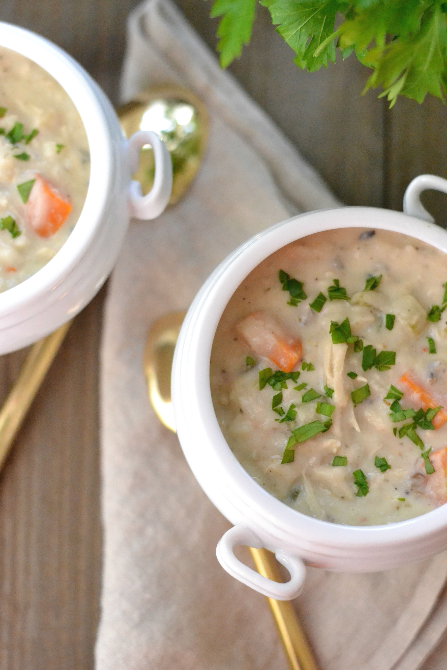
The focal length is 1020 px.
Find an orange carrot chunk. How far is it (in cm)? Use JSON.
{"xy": [271, 340], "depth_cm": 35.2}
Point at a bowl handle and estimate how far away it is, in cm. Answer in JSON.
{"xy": [159, 179], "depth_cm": 38.0}
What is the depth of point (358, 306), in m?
0.360
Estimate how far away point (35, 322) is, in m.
0.364
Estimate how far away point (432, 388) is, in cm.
35.5
